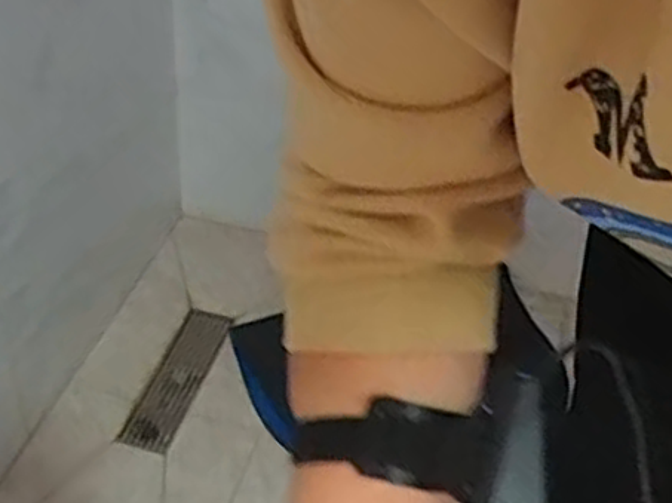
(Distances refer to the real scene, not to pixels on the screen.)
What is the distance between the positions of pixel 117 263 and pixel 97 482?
1.150ft

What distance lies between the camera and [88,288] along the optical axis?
1316 millimetres

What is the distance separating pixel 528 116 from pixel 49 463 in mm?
1076

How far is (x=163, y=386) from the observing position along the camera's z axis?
52.51 inches

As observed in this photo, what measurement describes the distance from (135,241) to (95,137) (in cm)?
22.9

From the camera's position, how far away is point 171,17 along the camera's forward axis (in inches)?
54.58

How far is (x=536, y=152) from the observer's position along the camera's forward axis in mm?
314

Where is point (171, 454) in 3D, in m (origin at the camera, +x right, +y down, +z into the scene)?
(-0.231, 0.284, 1.235)

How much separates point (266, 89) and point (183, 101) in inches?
7.27

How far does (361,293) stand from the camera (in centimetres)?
37.8

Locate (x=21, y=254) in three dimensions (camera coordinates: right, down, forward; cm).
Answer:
(-39.5, 0.4, 110.7)

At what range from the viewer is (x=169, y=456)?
1.235m

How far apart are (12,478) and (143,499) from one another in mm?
180

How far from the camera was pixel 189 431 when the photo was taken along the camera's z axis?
1243 millimetres

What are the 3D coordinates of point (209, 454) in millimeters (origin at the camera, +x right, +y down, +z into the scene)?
(-175, 281, 1223)

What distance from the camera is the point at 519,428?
15.16 inches

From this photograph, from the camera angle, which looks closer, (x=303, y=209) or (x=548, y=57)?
(x=548, y=57)

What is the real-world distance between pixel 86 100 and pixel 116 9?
0.461 ft

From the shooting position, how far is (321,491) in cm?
39.0
